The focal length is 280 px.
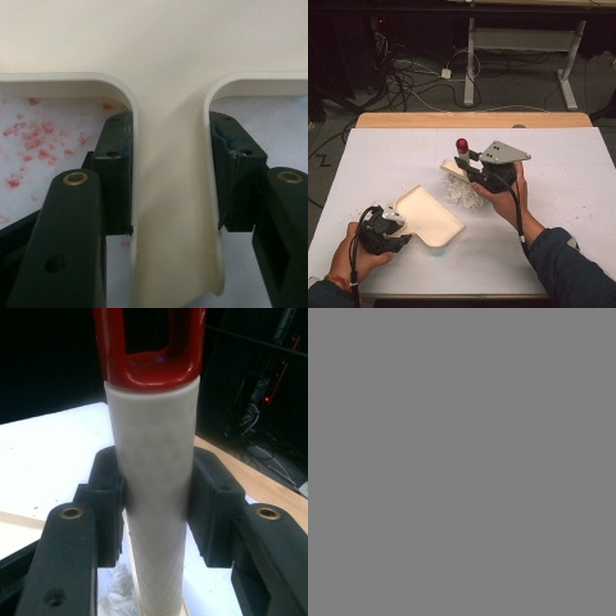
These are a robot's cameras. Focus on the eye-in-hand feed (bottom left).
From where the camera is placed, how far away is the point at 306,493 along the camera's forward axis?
154.0cm

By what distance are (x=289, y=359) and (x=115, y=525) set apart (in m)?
1.04

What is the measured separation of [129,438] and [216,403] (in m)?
1.47

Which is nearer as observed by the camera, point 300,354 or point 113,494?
point 113,494

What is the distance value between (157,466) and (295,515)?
0.36m

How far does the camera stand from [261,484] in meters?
0.43

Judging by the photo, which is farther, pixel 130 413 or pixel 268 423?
pixel 268 423

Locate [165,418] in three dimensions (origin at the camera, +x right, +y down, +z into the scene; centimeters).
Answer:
(0.3, -1.1, 7.3)

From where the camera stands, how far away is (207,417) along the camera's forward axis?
1529 millimetres

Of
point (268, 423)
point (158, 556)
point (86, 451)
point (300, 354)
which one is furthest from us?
point (268, 423)

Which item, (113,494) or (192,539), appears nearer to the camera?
(113,494)

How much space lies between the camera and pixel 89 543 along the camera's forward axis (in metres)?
0.06

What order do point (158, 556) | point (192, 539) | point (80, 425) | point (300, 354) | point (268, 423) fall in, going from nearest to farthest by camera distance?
point (158, 556) < point (192, 539) < point (80, 425) < point (300, 354) < point (268, 423)

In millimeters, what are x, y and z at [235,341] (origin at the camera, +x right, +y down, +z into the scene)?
(304, -453, 1075)

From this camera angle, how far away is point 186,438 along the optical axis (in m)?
0.08

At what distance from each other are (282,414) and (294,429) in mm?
115

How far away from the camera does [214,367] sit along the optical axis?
1.36 metres

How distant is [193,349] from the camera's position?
72 millimetres

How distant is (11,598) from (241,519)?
0.191 ft

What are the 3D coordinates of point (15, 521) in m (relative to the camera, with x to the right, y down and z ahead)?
(-0.138, 0.059, 0.265)

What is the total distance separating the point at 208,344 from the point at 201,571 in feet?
4.04

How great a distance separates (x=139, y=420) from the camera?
0.07 metres

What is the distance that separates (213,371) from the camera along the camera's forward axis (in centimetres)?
137.2
